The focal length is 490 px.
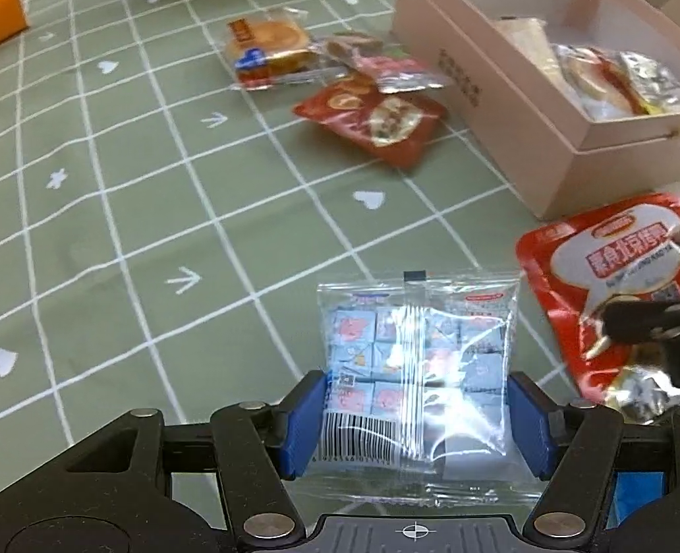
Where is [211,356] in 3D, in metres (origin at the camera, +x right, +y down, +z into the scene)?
(-0.054, 0.033, 0.199)

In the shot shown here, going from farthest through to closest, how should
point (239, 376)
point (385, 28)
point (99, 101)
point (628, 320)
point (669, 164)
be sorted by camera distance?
point (385, 28) → point (99, 101) → point (669, 164) → point (239, 376) → point (628, 320)

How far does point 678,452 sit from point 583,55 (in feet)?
1.108

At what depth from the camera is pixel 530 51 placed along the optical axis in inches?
11.14

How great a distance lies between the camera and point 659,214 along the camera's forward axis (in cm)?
19.6

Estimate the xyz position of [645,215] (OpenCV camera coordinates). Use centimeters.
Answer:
(14.2, -2.8, 19.9)

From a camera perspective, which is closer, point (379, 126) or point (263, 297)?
point (263, 297)

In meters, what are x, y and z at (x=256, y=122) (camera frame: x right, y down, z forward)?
(-0.050, -0.088, 0.276)

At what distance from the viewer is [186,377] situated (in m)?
0.193

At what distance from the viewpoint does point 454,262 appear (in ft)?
0.754

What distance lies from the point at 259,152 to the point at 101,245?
0.324ft

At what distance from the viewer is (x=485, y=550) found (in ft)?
0.180

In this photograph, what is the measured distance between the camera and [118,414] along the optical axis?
183 millimetres

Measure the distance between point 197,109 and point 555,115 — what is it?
0.670ft

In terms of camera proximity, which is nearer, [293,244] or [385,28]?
[293,244]

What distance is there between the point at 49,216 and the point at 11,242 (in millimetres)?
27

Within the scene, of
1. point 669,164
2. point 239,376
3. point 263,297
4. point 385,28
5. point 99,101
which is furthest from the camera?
point 385,28

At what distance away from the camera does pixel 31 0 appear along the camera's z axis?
1.221ft

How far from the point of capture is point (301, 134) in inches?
10.71

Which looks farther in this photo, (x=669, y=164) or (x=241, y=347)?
(x=669, y=164)

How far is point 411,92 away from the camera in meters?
0.276

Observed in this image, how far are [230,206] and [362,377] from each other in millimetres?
130

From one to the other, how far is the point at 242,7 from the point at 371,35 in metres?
0.112
